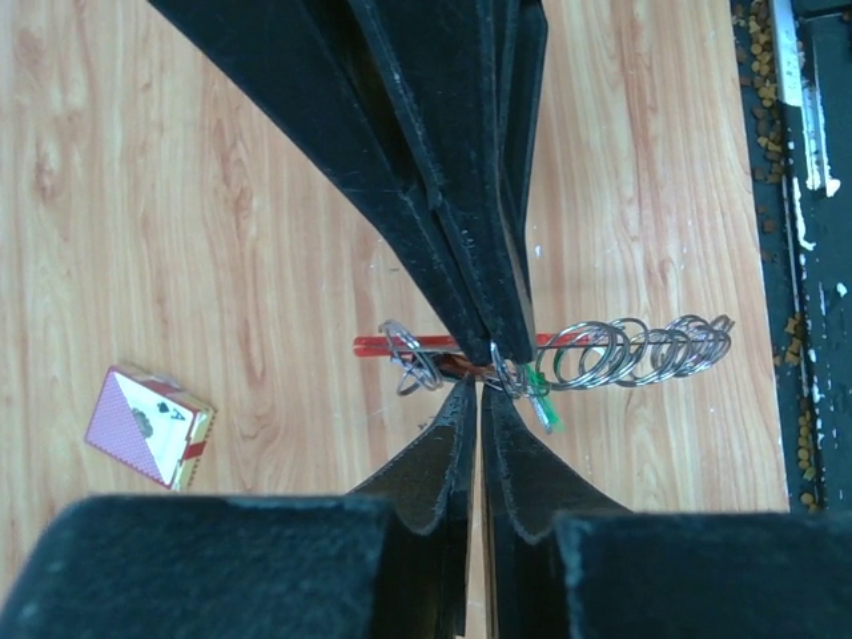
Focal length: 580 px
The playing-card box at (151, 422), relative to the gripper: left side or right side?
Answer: left
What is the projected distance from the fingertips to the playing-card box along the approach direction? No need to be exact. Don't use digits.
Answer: thirteen centimetres
